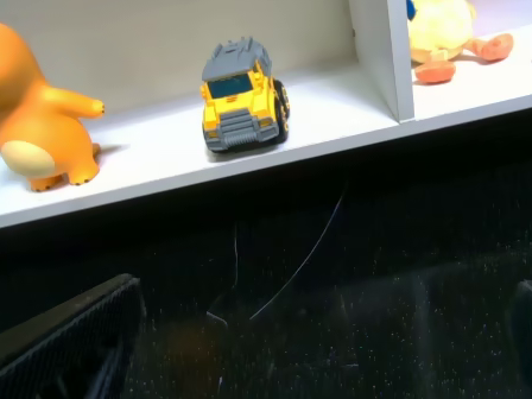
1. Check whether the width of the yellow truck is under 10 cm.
Yes.
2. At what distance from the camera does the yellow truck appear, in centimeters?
28.9
